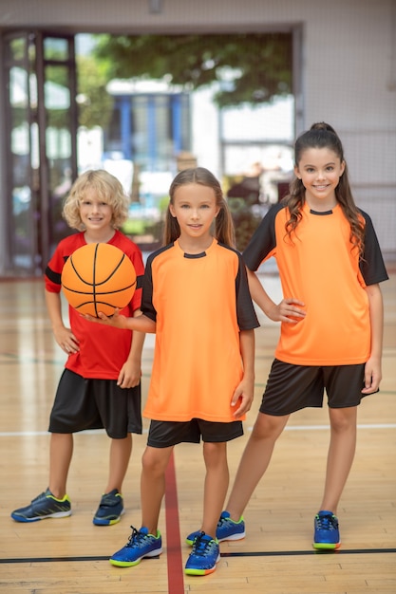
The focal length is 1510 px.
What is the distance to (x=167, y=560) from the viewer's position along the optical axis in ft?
14.7

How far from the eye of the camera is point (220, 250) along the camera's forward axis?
14.1 feet

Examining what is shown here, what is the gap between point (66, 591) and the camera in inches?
162

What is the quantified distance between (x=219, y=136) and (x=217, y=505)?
1871cm

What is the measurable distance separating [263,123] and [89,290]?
18.6 metres

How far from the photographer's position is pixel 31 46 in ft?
56.8

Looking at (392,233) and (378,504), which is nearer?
(378,504)

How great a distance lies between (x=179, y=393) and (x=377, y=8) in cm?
1486

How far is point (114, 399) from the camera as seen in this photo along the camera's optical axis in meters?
4.96

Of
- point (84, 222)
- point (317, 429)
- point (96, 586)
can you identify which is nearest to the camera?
point (96, 586)

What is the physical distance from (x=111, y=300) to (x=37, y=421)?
10.2 feet

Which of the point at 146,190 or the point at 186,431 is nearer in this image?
the point at 186,431

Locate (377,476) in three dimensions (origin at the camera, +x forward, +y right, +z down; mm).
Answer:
(5762, 684, 686)

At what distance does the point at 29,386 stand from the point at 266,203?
1159cm

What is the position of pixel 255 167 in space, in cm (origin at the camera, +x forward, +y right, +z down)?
(2069, 79, -177)

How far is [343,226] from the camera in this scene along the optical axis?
448 cm

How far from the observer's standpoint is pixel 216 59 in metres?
23.2

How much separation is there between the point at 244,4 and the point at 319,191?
46.1 feet

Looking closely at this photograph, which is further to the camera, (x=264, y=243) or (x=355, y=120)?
(x=355, y=120)

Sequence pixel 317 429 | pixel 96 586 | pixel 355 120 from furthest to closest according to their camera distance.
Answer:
1. pixel 355 120
2. pixel 317 429
3. pixel 96 586

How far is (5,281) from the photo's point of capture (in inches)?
677

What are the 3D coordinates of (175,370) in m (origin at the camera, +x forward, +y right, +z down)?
(4.23, -0.06, 0.21)

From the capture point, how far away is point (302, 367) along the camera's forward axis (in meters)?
4.54
